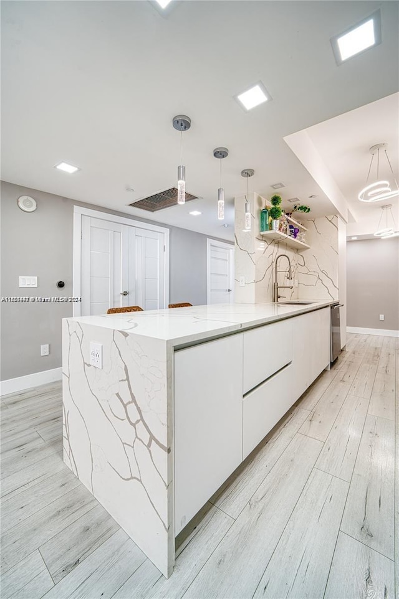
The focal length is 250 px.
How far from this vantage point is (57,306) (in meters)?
3.05

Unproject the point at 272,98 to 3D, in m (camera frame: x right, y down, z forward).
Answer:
(0.43, -1.19, 1.46)

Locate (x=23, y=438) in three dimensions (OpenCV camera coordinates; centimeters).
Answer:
(-130, 102, 182)

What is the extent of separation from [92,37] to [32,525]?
2.26m

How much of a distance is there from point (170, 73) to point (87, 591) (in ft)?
7.54

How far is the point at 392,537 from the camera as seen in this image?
107 cm

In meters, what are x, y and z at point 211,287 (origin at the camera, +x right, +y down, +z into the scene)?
(0.25, -0.27, 5.42)

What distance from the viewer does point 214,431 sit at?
1148 mm

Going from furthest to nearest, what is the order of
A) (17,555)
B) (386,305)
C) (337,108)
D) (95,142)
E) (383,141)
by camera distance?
1. (386,305)
2. (383,141)
3. (95,142)
4. (337,108)
5. (17,555)

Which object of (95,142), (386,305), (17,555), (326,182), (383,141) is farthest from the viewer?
(386,305)

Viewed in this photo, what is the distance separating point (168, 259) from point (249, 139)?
2.75 meters

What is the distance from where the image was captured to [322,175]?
2846 mm

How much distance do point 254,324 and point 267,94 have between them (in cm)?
134

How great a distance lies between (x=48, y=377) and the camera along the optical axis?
2975 mm

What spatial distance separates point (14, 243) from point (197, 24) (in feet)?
8.70

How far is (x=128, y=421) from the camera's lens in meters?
1.03

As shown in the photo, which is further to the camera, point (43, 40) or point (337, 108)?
point (337, 108)

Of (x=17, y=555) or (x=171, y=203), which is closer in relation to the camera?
(x=17, y=555)

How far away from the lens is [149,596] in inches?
34.0

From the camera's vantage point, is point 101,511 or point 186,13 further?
point 101,511

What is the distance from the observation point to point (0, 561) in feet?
3.24

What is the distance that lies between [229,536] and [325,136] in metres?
3.17

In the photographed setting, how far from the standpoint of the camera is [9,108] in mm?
1559
